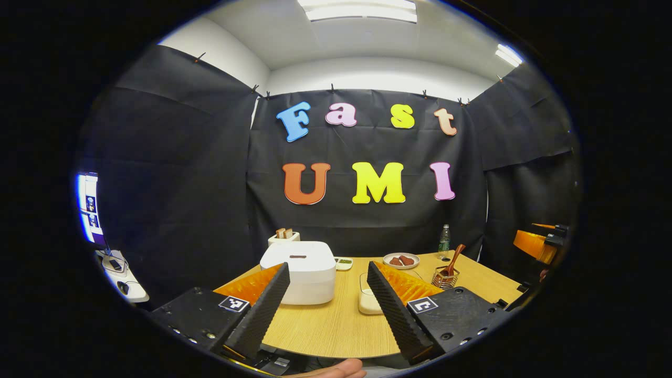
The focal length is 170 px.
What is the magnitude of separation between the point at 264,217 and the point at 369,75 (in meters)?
1.628

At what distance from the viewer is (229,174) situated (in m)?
0.855

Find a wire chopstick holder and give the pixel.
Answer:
(444, 280)

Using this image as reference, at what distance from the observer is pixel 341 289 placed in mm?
512

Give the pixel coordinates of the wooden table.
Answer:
(336,325)

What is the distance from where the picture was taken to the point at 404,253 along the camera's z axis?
0.807 m

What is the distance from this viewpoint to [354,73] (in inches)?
47.74

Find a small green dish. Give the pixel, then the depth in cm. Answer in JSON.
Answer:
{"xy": [344, 262], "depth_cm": 77.4}

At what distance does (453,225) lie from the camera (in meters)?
0.838

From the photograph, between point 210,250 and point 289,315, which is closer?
point 289,315

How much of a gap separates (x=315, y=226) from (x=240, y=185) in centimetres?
55.9

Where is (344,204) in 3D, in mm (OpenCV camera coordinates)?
(54, 84, 988)

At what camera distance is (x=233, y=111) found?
2.757 feet

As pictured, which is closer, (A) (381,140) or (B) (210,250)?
(B) (210,250)

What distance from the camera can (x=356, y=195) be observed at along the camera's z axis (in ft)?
3.252

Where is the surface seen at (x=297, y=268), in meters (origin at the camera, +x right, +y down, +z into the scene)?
(-0.097, 0.222, 0.384)

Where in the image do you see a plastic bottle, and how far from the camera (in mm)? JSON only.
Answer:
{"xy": [444, 240], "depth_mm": 680}

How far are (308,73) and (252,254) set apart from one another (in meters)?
1.915

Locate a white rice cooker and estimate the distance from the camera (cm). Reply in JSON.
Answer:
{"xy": [300, 272], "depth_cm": 36.8}

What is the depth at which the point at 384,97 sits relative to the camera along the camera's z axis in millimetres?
1028

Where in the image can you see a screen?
(88, 207)

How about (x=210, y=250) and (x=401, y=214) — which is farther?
(x=401, y=214)

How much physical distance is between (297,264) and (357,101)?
1193 millimetres
